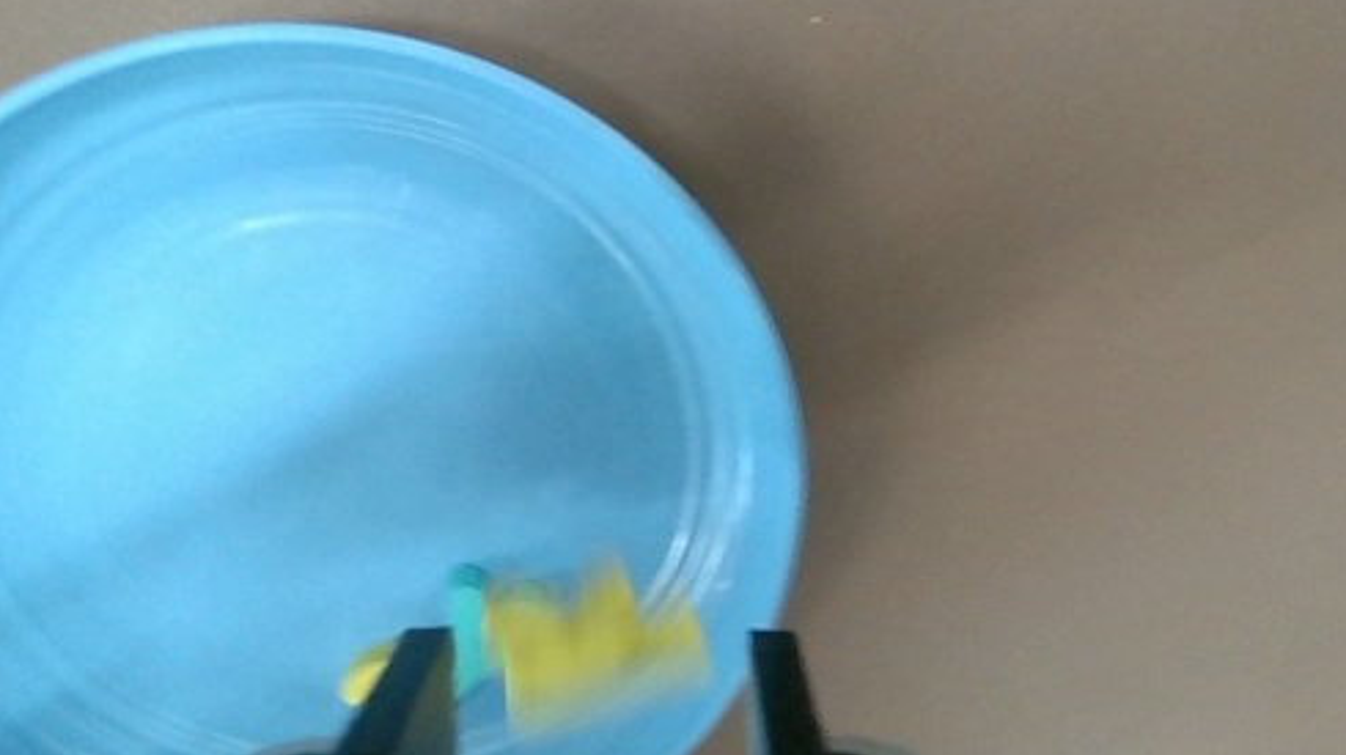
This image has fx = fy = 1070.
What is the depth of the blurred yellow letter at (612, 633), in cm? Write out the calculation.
True span ≈ 4.4 cm
Edge pixels: (503, 665), (691, 611)
Span in the image = √((691 - 503)² + (665 - 611)²) = 196 px
Distance from the camera = focal length · true span / span in the image = 1070 · 4.4 / 196 = 24.0 cm
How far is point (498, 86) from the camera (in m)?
0.196
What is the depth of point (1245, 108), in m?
0.247
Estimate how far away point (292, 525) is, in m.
0.236
